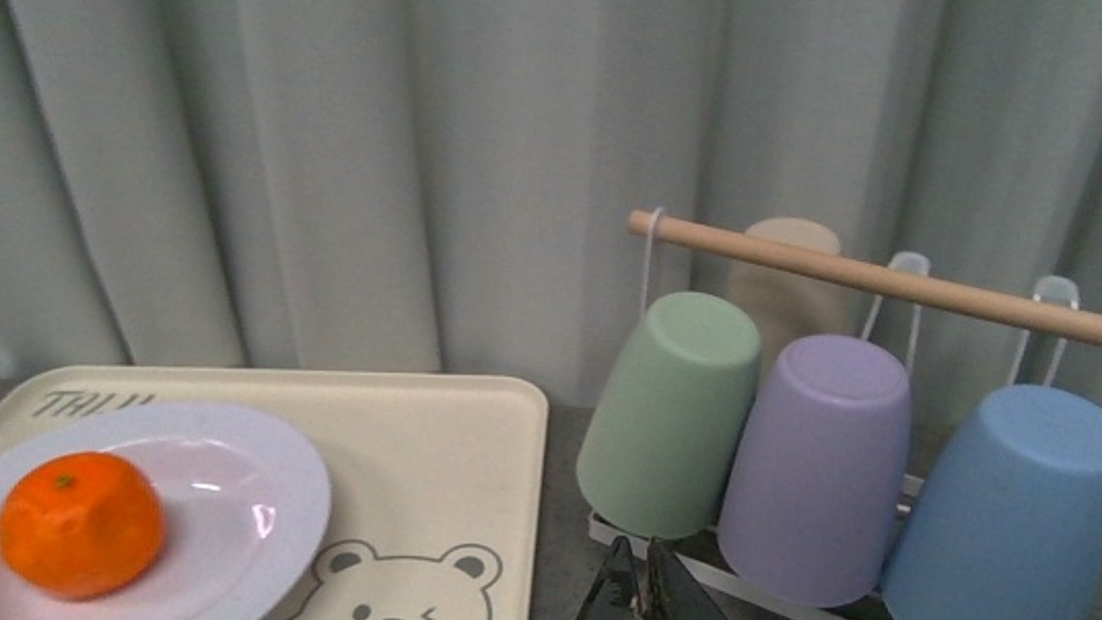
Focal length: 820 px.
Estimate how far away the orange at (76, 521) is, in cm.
42.4
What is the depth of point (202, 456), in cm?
50.4
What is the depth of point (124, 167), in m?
0.498
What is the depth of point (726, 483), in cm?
39.3
